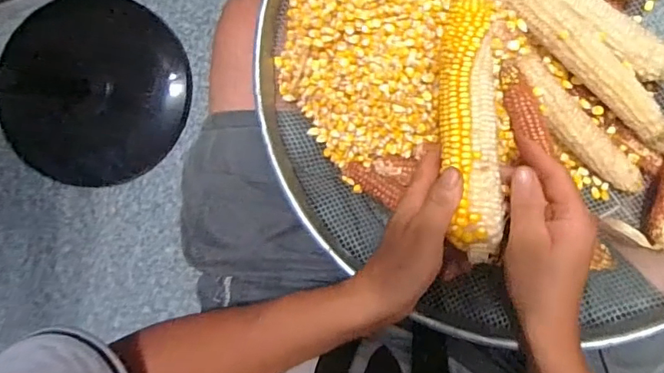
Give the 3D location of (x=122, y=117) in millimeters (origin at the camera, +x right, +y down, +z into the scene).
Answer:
(-398, -141, 1024)

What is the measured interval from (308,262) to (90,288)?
2.130 ft

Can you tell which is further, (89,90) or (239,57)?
(89,90)

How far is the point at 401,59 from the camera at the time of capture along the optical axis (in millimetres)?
441

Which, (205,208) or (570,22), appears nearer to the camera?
(570,22)

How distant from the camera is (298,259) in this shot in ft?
1.62

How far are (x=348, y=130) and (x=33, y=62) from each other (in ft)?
2.49

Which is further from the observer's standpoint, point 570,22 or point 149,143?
point 149,143

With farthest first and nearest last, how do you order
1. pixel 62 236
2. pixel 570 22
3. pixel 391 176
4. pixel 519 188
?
pixel 62 236 > pixel 391 176 > pixel 570 22 > pixel 519 188

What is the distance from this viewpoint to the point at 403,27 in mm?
440

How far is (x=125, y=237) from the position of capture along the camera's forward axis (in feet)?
3.19

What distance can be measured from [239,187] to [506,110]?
0.27 m

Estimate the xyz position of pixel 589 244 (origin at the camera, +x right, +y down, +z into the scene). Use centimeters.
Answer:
(18.7, 4.3, 33.4)

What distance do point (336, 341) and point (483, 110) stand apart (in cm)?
21.3

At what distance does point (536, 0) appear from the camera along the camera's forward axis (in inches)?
15.56

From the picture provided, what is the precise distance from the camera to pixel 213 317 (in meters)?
0.41

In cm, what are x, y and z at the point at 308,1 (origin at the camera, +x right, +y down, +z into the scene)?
(-2.1, -18.1, 47.0)

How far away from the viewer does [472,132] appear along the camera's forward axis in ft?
1.22

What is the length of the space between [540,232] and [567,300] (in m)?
0.05

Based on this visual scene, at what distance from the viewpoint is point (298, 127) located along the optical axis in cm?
49.8

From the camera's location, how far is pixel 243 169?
49.1cm

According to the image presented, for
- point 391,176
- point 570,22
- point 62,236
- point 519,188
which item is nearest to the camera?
point 519,188

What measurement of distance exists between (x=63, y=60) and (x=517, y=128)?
889 mm
